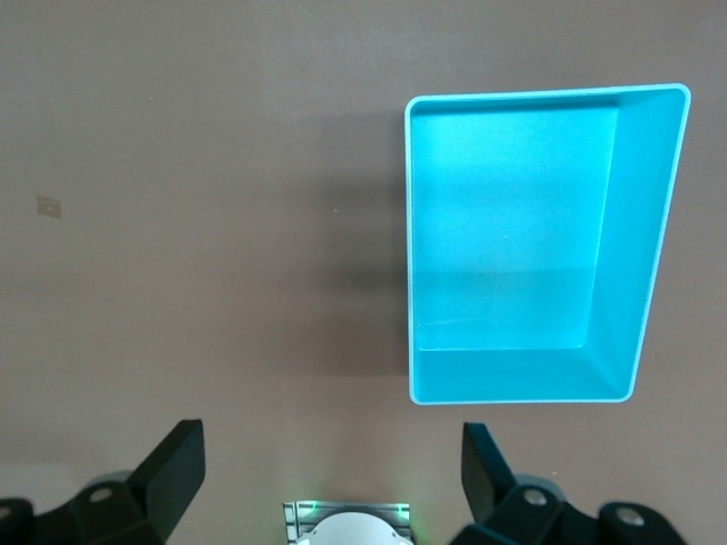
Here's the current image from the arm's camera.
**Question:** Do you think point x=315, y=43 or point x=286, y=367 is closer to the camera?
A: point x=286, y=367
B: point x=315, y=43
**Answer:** B

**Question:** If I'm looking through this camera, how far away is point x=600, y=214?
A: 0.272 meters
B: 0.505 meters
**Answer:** B

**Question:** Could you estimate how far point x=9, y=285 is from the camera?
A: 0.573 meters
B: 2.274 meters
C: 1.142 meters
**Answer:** A

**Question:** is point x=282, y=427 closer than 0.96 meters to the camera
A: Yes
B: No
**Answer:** A

